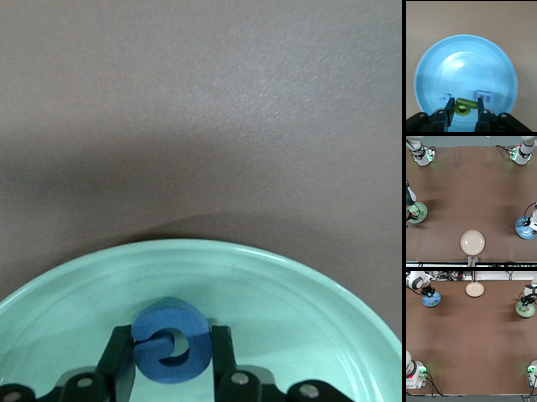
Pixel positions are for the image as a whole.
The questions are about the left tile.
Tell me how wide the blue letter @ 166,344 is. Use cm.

2.8 cm

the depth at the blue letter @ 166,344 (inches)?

5.8 in

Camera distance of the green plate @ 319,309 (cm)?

16.0 cm

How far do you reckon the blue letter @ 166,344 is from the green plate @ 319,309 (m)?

0.062 m

